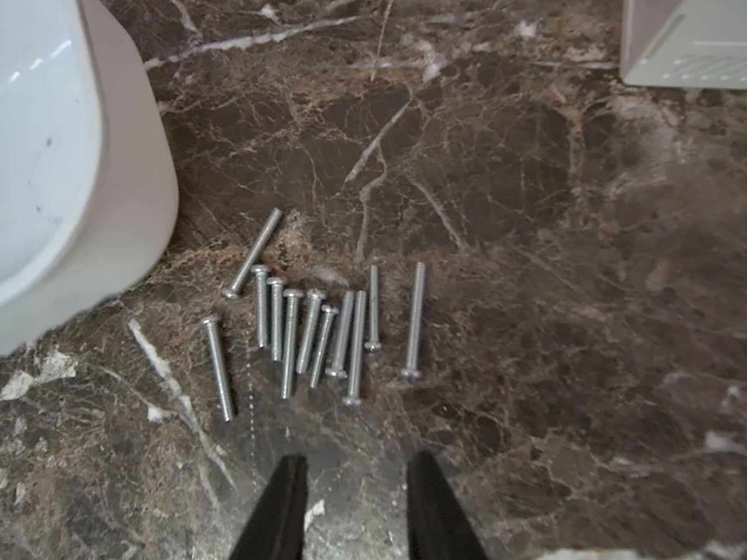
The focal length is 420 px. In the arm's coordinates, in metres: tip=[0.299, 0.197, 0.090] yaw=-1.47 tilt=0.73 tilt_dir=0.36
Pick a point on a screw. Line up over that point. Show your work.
Screw: at (230, 290)
Spot straight below the gripper: (395, 423)
Error right in the image: about -0.071 m
Error up in the image: about 0.050 m
Image right, in the arm's axes = (cos(yaw), sin(yaw)) = (cos(-1.47), sin(-1.47)) = (0.101, -0.995)
Image up, in the arm's axes = (-sin(yaw), cos(yaw)) = (0.995, 0.101)
Move = error right * image right + error up * image up = -0.071 * (0.101, -0.995) + 0.050 * (0.995, 0.101) = (0.043, 0.076) m
Goal = tip + move = (0.299, 0.197) + (0.043, 0.076) = (0.342, 0.273) m
Length of the move = sqrt(0.043^2 + 0.076^2) = 0.087 m
Lined up to begin with (within 0.02 m)? 0.087 >= 0.02, so no
